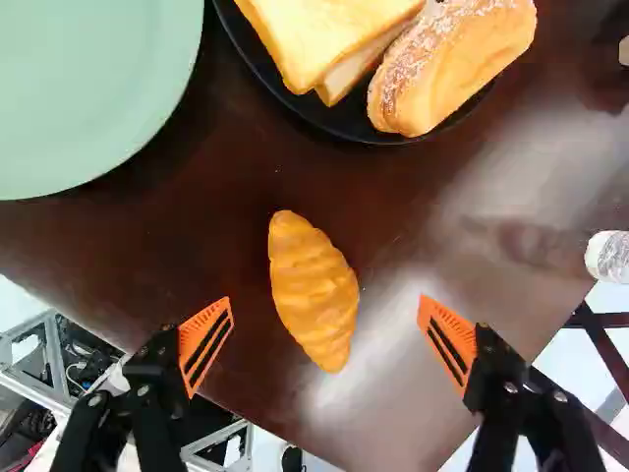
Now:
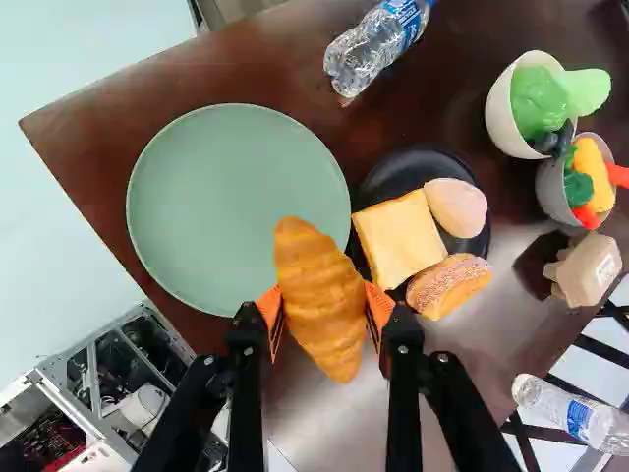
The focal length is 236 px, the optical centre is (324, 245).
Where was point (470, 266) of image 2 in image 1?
out of view
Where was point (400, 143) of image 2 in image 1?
out of view
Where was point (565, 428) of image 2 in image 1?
out of view
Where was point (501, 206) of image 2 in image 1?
out of view
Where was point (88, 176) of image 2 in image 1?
out of view
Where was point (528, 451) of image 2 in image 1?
[606, 347]
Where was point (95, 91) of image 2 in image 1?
out of view
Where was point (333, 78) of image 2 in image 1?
out of view
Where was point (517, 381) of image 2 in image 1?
[593, 247]
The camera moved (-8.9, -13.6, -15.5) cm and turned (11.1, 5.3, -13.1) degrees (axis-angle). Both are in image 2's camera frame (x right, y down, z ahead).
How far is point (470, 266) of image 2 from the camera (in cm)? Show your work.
In image 1: out of view, so can't triangulate
Estimated depth ~ 33.4 cm
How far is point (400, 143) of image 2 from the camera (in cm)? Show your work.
In image 1: out of view, so can't triangulate
Estimated depth ~ 36.1 cm
